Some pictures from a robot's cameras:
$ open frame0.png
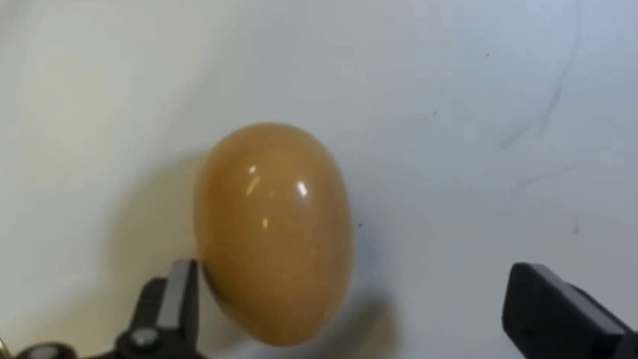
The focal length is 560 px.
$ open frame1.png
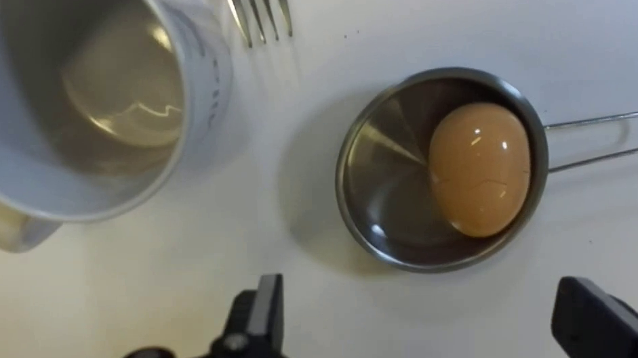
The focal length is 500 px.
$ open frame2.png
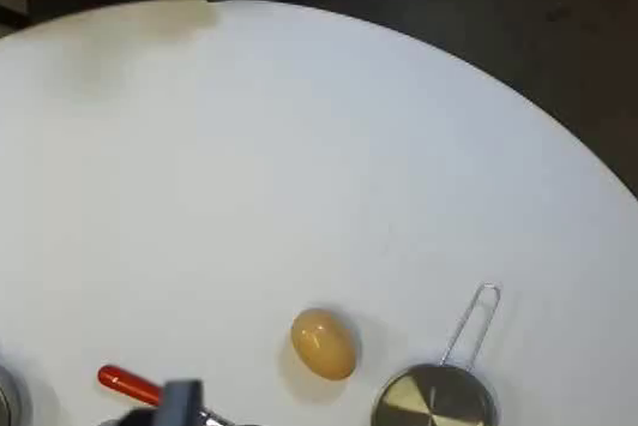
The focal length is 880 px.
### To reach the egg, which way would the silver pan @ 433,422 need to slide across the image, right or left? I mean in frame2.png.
left

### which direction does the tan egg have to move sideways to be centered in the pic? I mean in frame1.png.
left

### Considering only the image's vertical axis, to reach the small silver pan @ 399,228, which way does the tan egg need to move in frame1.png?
down

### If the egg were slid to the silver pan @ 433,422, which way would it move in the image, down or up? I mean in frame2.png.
down

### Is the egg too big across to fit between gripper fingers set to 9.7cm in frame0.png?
no

